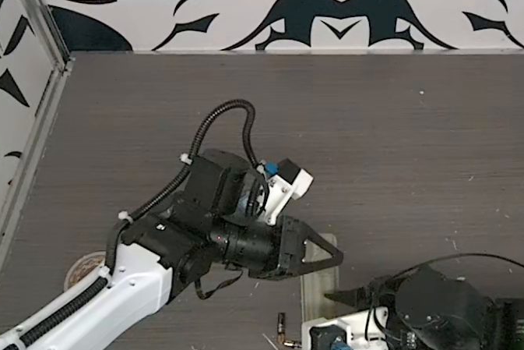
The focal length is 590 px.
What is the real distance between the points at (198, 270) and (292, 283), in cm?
32.4
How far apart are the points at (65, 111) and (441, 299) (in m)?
0.928
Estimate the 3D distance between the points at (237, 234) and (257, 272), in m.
0.071
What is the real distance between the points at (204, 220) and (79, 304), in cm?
17.3
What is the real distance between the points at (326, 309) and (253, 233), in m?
0.131
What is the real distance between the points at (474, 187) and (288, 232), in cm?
45.4
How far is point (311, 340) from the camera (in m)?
0.582
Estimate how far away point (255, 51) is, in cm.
127.6
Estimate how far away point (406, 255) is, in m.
0.948
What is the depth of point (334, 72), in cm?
123.8
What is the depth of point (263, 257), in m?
0.694
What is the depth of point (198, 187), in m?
0.646
